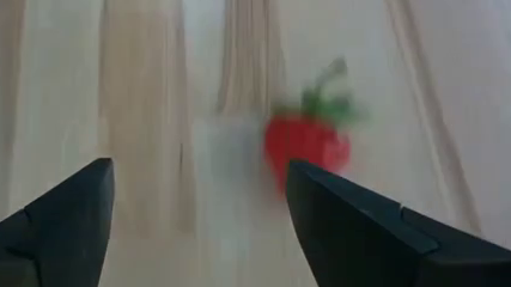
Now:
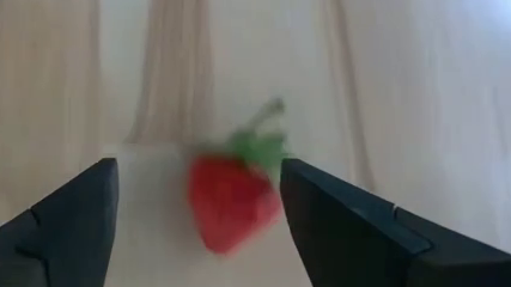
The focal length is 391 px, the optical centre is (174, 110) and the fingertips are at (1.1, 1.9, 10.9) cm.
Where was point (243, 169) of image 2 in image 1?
[313, 122]
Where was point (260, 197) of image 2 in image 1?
[327, 144]
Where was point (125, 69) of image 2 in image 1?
[207, 64]
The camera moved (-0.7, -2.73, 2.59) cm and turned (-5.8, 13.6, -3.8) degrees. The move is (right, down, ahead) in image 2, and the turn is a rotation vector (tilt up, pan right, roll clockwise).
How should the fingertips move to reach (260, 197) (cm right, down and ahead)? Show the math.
In image 1: (327, 144)
Lens distortion: small
Corrected for the turn = (327, 144) rotated by (5.8, -13.6, 3.8) degrees = (226, 110)
Shift in y = 110 - 197 = -87 px
Pixels from centre = 110 - 110 = 0 px
Depth = (focal length * move down - pixels from centre * move ahead) / shift = (391 * (-2.73) - 0 * 2.59) / (-87) = (-1067.43 - 0) / (-87) = -1067.43 / (-87) = 12.3 cm
Right of the camera = (x - centre x) * depth / focal length = (260 - 174) * 12.3 / 391 = 2.7 cm
Down from the camera = (y - centre y) * depth / focal length = (197 - 110) * 12.3 / 391 = 2.7 cm
Offset = (right, down, depth) - fingertips = (2.7, 2.7, 12.3) - (1.1, 1.9, 10.9) = (1.6, 0.8, 1.4) cm
Between the fingers? maybe
